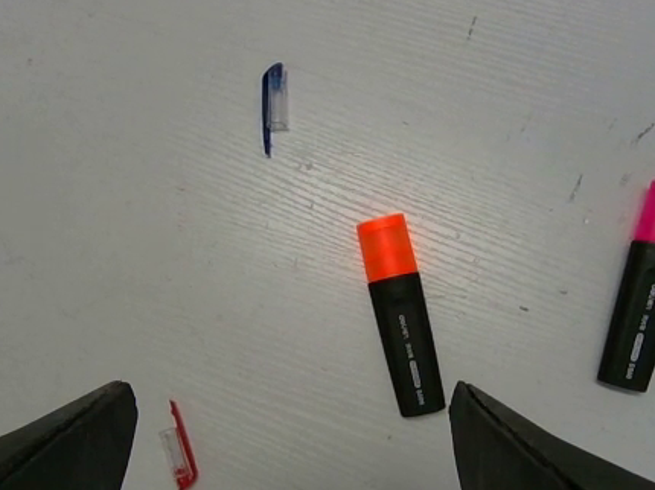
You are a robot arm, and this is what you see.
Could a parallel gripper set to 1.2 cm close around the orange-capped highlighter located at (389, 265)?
no
